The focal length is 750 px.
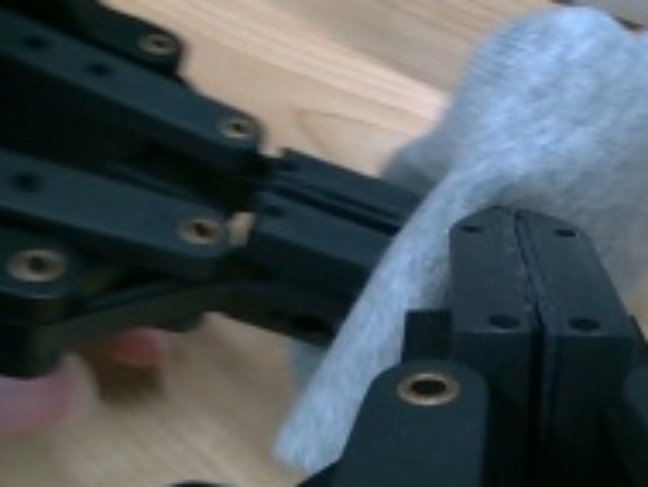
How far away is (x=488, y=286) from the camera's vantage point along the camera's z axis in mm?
80

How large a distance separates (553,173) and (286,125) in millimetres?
119

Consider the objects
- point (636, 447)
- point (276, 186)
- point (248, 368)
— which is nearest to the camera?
point (636, 447)

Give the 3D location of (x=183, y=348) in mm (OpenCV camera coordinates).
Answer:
(-30, 23, 171)

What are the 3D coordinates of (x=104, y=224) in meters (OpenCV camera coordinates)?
(-0.031, -0.003, 0.115)

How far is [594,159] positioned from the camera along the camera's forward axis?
9.3 centimetres

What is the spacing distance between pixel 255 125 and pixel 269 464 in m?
0.065

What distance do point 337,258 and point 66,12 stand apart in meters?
0.073

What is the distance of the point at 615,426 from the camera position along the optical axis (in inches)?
2.66

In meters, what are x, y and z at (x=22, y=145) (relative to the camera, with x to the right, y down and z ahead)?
(-0.051, -0.017, 0.140)

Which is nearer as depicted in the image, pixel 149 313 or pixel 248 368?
pixel 149 313

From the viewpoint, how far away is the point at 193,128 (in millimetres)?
118

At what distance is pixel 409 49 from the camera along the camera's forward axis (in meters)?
0.207

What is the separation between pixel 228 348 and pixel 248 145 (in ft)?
0.201

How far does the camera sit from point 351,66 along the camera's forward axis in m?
0.210

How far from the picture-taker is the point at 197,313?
0.385ft

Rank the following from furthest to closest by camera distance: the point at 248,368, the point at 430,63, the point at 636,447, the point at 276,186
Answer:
the point at 430,63 → the point at 248,368 → the point at 276,186 → the point at 636,447

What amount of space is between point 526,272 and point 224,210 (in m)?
0.062

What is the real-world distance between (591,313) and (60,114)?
0.099 meters

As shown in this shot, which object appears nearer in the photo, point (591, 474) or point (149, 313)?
point (591, 474)

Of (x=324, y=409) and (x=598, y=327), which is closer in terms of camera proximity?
(x=598, y=327)

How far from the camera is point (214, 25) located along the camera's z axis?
242 mm

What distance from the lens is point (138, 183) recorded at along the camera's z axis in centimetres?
12.5
